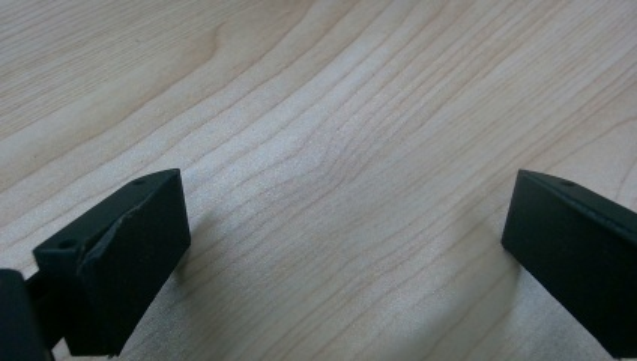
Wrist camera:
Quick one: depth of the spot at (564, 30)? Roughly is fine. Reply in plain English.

From where the picture was taken, the spot at (564, 30) is about 16 cm away.

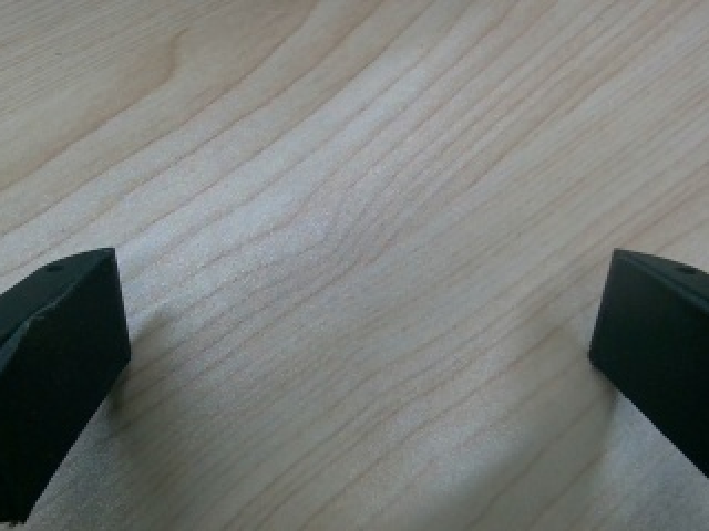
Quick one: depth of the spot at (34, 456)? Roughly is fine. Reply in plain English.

From where the picture was taken, the spot at (34, 456) is about 7 cm away.

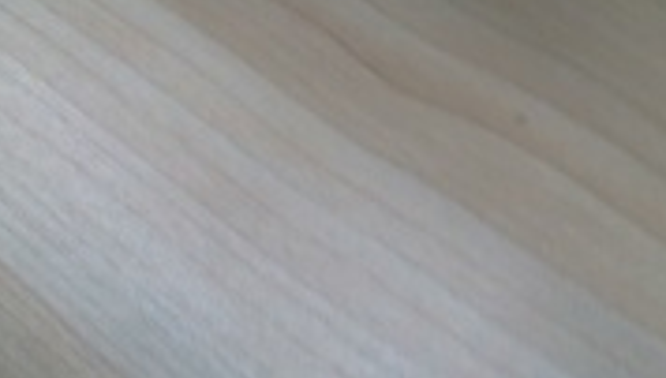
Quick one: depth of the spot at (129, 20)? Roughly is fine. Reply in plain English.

From where the picture was taken, the spot at (129, 20) is about 16 cm away.

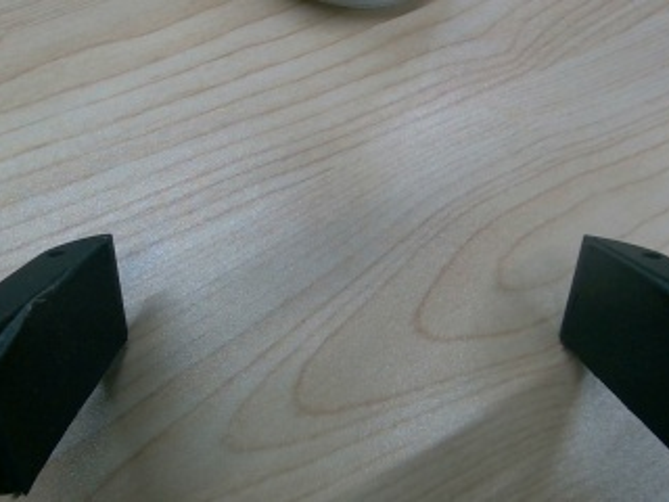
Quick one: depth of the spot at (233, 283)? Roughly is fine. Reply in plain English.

From where the picture was taken, the spot at (233, 283) is about 13 cm away.

